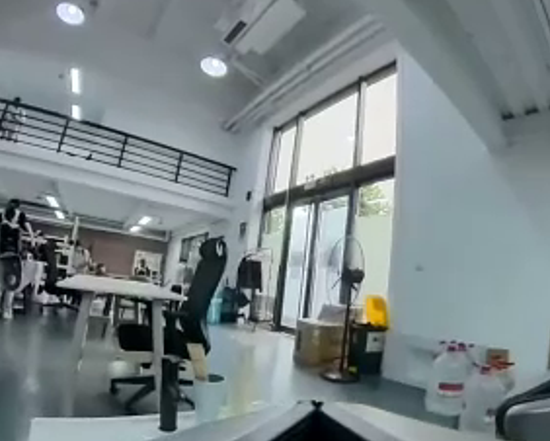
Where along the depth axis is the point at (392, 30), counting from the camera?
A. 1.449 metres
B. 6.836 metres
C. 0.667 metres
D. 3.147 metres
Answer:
A
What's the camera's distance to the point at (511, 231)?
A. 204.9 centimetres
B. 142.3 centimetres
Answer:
A
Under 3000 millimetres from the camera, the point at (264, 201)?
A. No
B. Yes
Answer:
A
